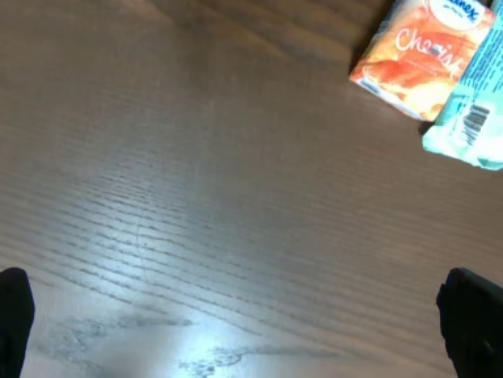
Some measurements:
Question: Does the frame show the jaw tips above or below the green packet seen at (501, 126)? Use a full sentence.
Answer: In the frame, the jaw tips are below the green packet seen at (501, 126).

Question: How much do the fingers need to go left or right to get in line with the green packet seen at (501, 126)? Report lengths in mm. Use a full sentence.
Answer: Lining my fingers up with the green packet seen at (501, 126) takes a sideways move of 159 millimetres right.

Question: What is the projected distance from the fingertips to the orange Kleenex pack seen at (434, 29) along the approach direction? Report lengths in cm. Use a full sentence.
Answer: Moving straight along its axis, the tool tip reaches the level of the orange Kleenex pack seen at (434, 29) after 17.3 centimetres.

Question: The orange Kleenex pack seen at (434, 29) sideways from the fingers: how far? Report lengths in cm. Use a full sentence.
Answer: The lateral move that lines the hand up with the orange Kleenex pack seen at (434, 29) is 11.5 centimetres right.

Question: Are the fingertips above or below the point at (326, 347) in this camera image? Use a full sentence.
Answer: The fingertips appear above the point at (326, 347) in the camera image.

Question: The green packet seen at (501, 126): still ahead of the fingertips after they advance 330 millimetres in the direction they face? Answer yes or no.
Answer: No.

